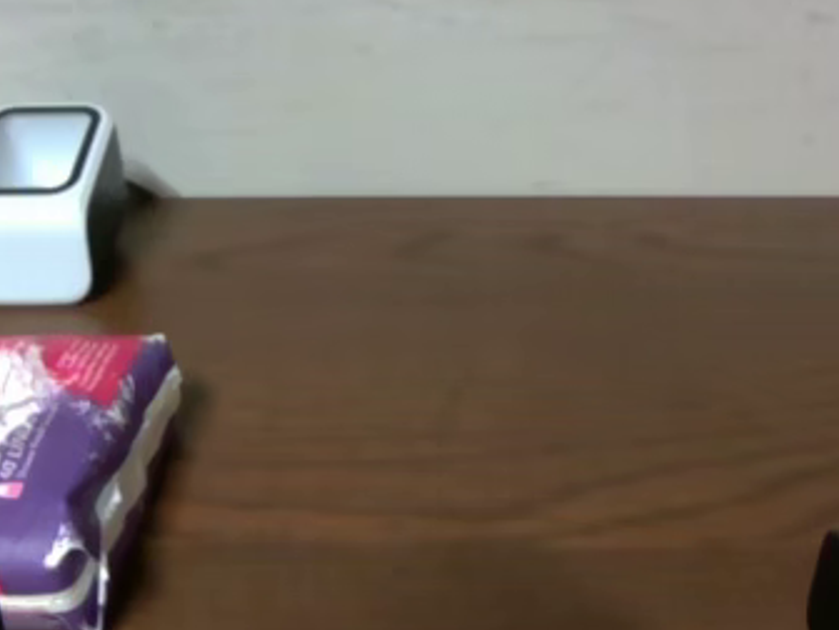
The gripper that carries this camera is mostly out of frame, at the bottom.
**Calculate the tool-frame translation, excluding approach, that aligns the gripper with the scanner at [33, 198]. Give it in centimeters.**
You'd move 19.8 centimeters to the left and 5.1 centimeters down.

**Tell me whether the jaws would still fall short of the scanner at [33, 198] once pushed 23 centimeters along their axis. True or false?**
True.

